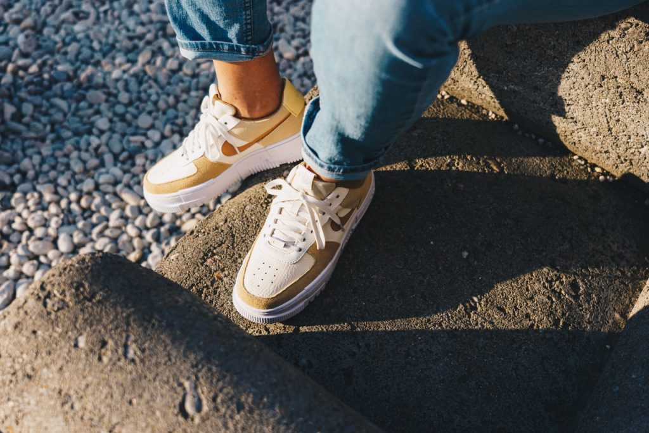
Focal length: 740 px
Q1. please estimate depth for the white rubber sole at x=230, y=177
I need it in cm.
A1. Looks like 112 centimeters.

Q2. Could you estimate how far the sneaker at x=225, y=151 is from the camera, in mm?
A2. Maybe 1092 millimeters.

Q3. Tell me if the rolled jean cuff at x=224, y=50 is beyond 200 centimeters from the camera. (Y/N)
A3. N

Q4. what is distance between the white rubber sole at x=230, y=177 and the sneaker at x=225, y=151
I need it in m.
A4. About 0.05 meters apart.

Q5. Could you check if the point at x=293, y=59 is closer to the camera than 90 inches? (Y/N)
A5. Y

